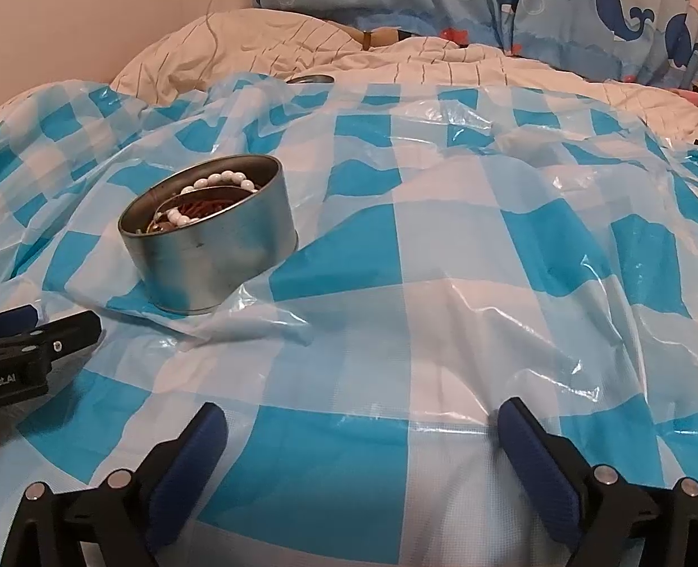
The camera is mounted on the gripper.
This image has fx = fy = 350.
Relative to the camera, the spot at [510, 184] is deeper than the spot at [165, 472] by 0.106 metres.
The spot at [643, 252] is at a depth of 0.128 metres.
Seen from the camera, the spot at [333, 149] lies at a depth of 0.279 metres.
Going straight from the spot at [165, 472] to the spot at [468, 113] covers 0.394 metres.
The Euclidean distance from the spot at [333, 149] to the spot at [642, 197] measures 0.235 metres.
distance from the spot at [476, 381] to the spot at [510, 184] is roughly 0.118 metres
